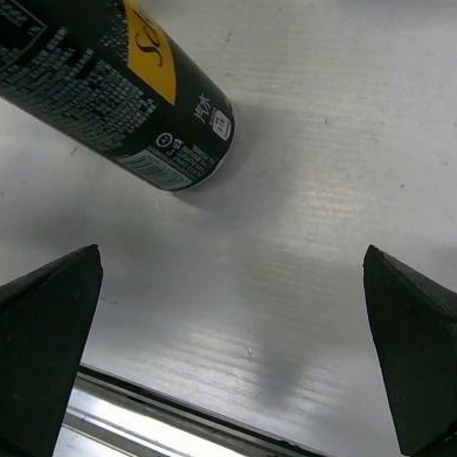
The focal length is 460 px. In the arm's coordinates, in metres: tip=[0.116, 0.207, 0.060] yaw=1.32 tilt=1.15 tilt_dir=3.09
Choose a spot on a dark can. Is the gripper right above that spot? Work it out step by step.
Dark can: at (12, 5)
Spot straight below the gripper: (288, 274)
Offset right in the picture ≈ -0.032 m
Offset up in the picture ≈ 0.060 m
Picture right, in the arm's axes = (cos(yaw), sin(yaw)) = (cos(1.32), sin(1.32)) = (0.248, 0.969)
Picture up, in the arm's axes = (-sin(yaw), cos(yaw)) = (-0.969, 0.248)
Move = offset right × picture right + offset up × picture up = -0.032 × (0.248, 0.969) + 0.060 × (-0.969, 0.248) = (-0.066, -0.016) m
Target = tip + move = (0.116, 0.207) + (-0.066, -0.016) = (0.050, 0.191) m
Length of the move = √((-0.066)² + (-0.016)²) = 0.068 m
Lined up (within 0.02 m)? 0.068 ≥ 0.02, so no
